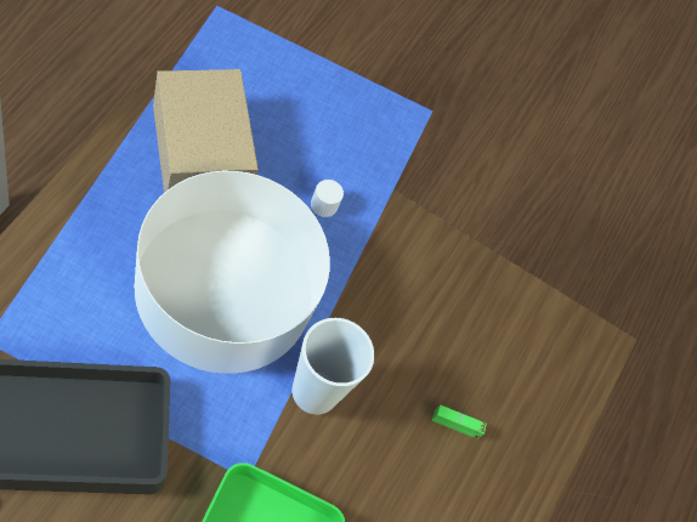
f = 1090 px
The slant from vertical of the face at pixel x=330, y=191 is 90°.
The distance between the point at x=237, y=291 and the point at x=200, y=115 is 20 centimetres.
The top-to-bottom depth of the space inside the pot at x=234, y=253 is 8 centimetres.
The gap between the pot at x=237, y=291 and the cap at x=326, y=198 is 5 centimetres.
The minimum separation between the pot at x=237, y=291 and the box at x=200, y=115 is 1 centimetre.
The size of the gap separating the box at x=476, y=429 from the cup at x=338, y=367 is 10 centimetres.
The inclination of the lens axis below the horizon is 60°.
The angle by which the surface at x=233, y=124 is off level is 0°.
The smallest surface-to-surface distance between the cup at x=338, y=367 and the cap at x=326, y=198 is 18 centimetres.
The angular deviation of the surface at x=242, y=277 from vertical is 90°.
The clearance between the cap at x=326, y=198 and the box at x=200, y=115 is 7 centimetres.
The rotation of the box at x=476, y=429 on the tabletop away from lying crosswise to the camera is 18°.
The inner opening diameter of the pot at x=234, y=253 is 19 centimetres.
